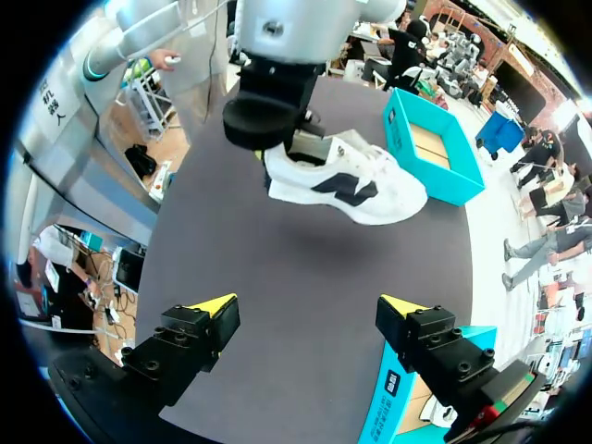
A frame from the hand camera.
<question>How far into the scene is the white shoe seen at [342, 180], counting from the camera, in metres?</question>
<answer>0.266</answer>
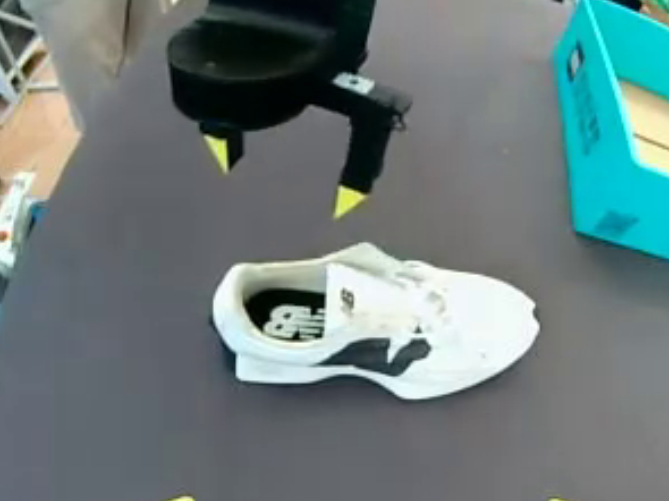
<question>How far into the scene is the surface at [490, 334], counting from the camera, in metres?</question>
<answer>0.390</answer>
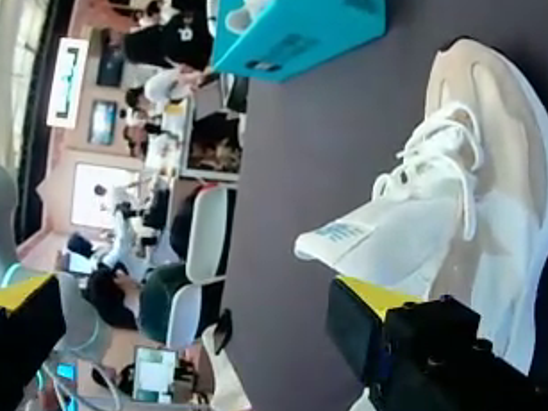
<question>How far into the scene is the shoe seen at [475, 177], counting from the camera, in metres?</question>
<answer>0.203</answer>
